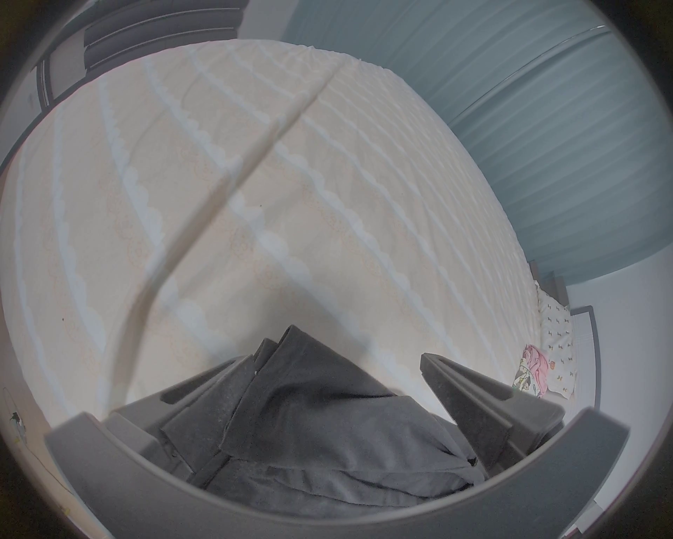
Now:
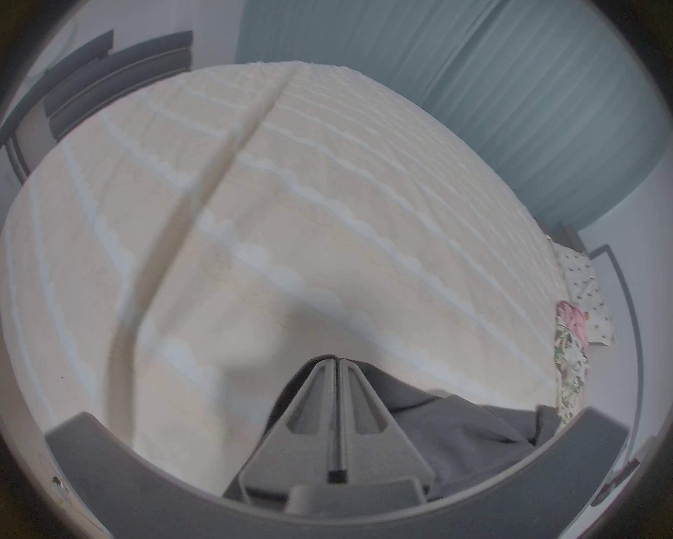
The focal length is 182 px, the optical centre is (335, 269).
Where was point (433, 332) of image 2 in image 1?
[405, 342]
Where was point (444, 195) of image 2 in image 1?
[447, 225]
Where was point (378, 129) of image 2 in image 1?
[405, 146]
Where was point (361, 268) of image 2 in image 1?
[359, 275]
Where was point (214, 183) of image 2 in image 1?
[250, 167]
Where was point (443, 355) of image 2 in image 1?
[408, 363]
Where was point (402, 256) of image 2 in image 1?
[395, 272]
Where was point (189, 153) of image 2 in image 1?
[229, 129]
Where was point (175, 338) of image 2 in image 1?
[195, 300]
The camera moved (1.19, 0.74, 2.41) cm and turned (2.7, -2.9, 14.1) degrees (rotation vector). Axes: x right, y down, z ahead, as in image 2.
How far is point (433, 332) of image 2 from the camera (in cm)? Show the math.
Same point in image 1: (405, 342)
Lens distortion: too large to triangulate
Depth ≈ 14.1 cm
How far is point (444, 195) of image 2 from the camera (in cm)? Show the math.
Same point in image 1: (447, 225)
Lens distortion: too large to triangulate
Depth ≈ 25.8 cm
